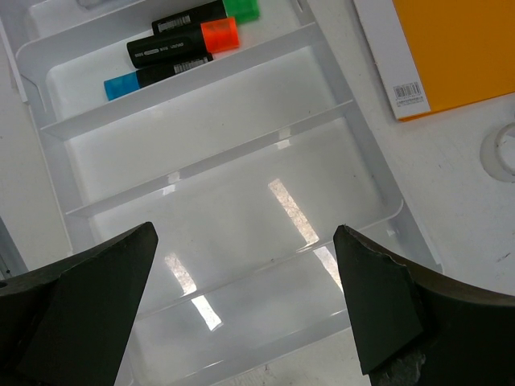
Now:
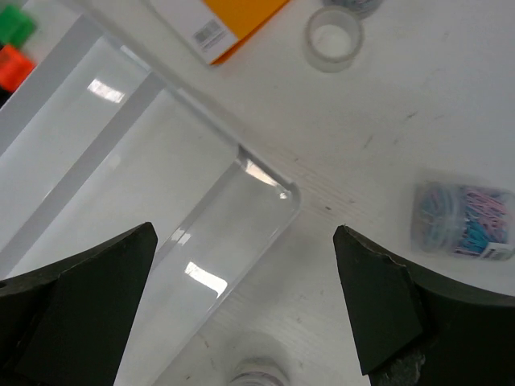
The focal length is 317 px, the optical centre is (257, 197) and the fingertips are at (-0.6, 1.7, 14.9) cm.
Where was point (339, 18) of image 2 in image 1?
out of view
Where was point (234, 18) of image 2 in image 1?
[434, 91]
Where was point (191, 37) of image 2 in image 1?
[391, 88]
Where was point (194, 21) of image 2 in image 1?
[400, 76]
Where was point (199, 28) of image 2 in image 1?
[402, 84]
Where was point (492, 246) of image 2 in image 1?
out of view
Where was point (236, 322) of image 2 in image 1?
[308, 362]
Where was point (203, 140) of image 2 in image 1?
[357, 179]
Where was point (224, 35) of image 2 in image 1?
[420, 101]
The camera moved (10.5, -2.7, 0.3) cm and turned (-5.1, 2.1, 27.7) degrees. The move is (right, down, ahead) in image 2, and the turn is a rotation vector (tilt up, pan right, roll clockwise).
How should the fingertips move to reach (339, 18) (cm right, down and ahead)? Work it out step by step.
Same point in image 1: out of view, so can't triangulate
Depth ≈ 27.7 cm
Right of the camera ≈ 7.3 cm
Down from the camera ≈ -15.9 cm
From the fingertips = (right, down, depth) - fingertips = (7.3, -15.9, 27.7) - (-0.6, 1.7, 14.9) = (7.9, -17.6, 12.8) cm
If I closed now, would that point be between the fingertips? no
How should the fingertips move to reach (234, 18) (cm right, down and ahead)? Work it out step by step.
Same point in image 1: (434, 91)
Lens distortion: small
Corrected for the turn = (434, 91) rotated by (5.1, -2.1, -27.7) degrees = (349, -9)
Shift in x = 349 - 234 = 115 px
Pixels from centre = 349 - 257 = 92 px
Depth = (focal length · move right - pixels from centre · move ahead) / shift = (317 · 10.5 - 92 · 0.3) / 115 = (3328.5 - 27.6) / 115 = 3300.9 / 115 = 28.7 cm
Right of the camera ≈ -2.1 cm
Down from the camera ≈ -16.4 cm
From the fingertips = (right, down, depth) - fingertips = (-2.1, -16.4, 28.7) - (-0.6, 1.7, 14.9) = (-1.5, -18.1, 13.8) cm
If I closed now, would that point be between the fingertips? no
